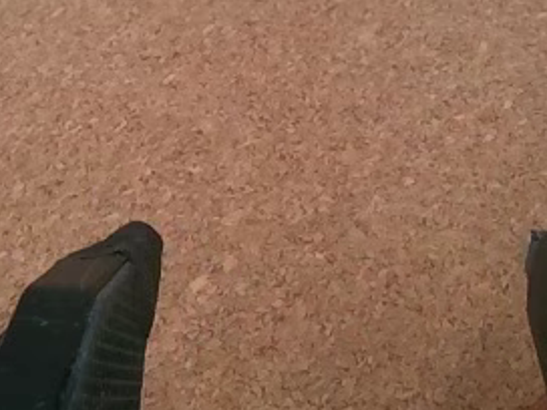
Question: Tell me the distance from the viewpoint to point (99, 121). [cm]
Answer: 19.0 cm

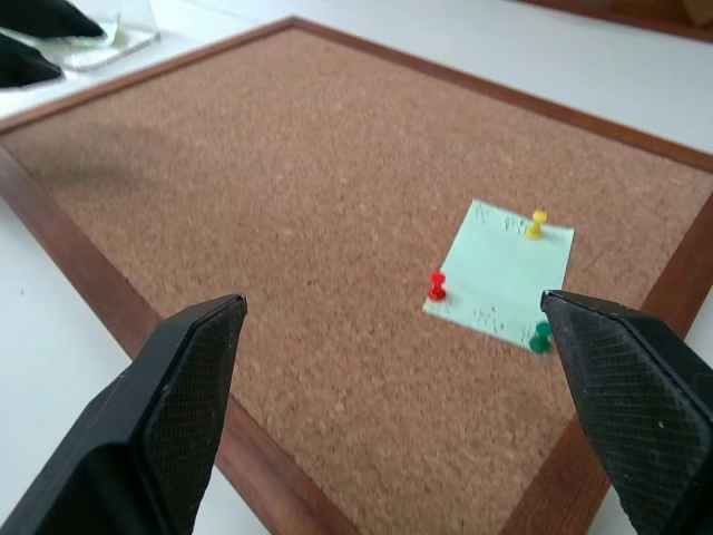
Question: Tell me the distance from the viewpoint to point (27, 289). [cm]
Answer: 20.9 cm

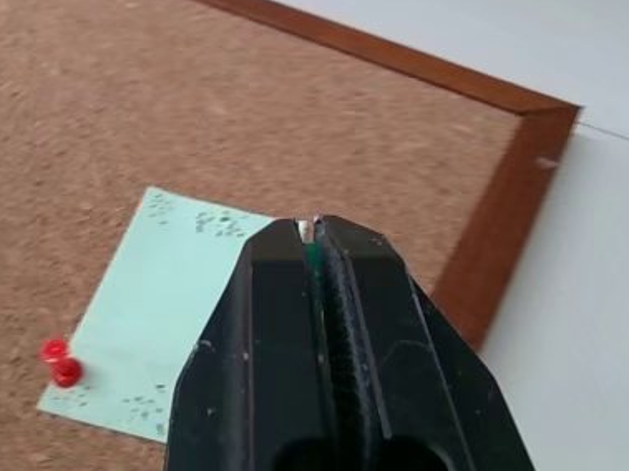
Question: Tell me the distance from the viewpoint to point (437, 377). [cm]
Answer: 6.7 cm

